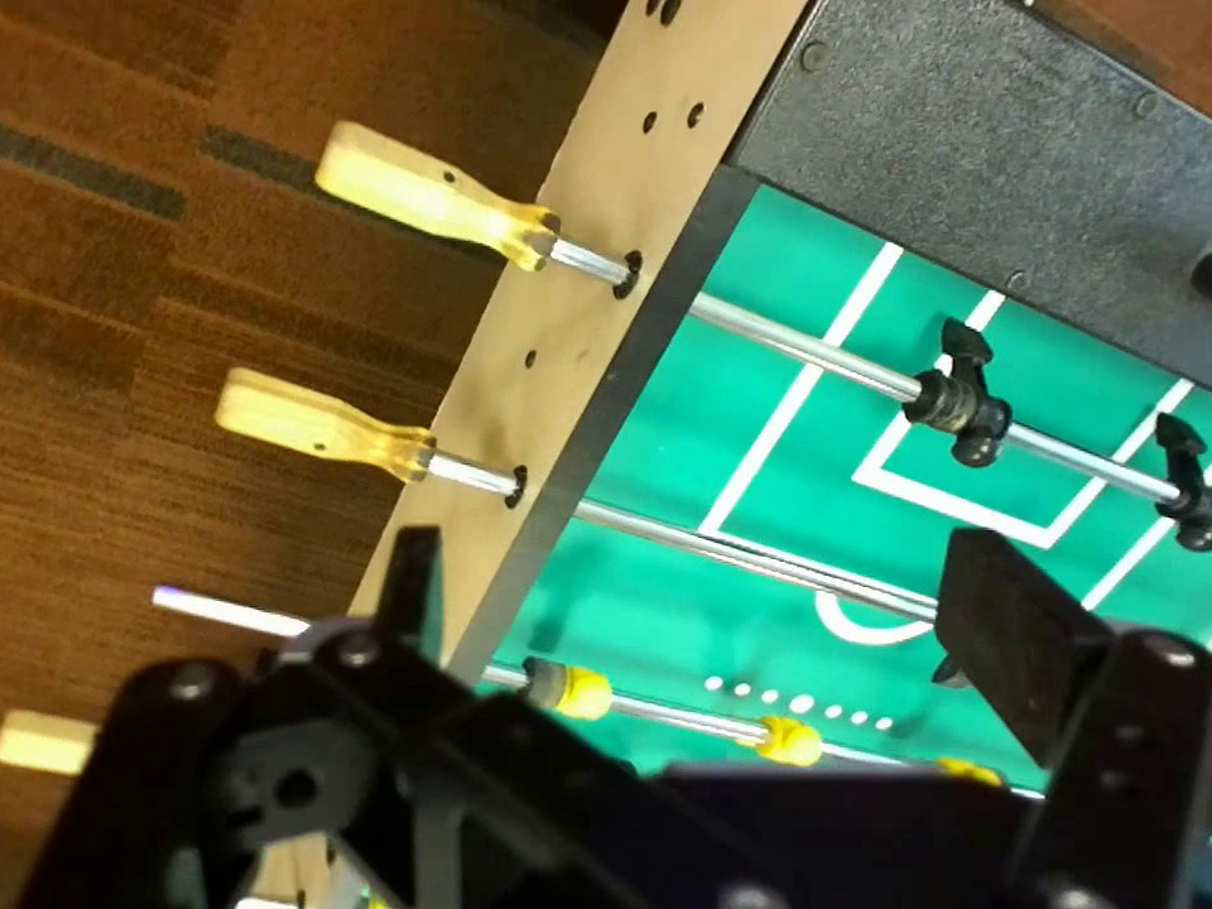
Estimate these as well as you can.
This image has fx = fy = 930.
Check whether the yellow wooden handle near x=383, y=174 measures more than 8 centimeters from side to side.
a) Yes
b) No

b

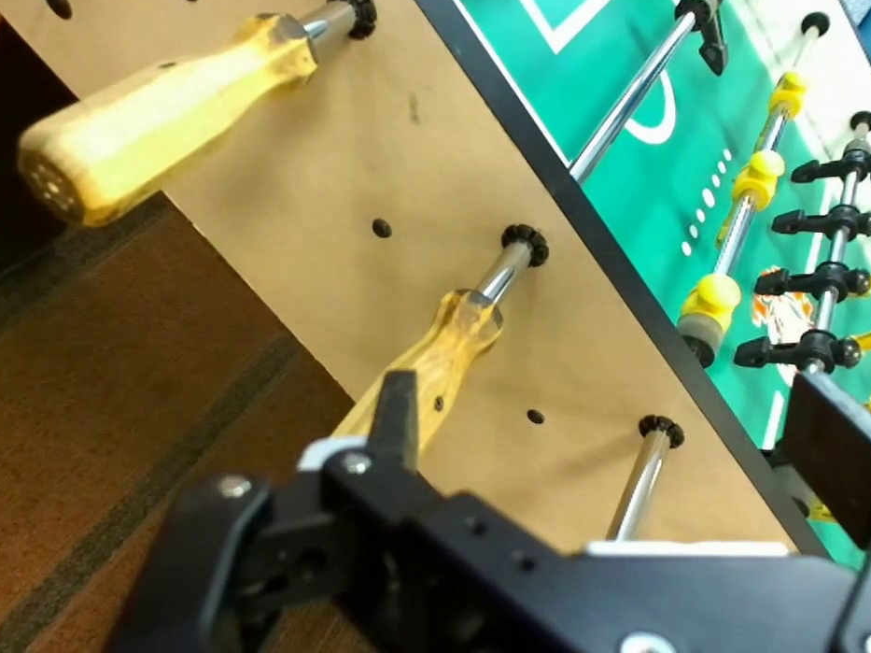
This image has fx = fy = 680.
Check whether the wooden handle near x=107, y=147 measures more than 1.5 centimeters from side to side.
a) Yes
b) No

a

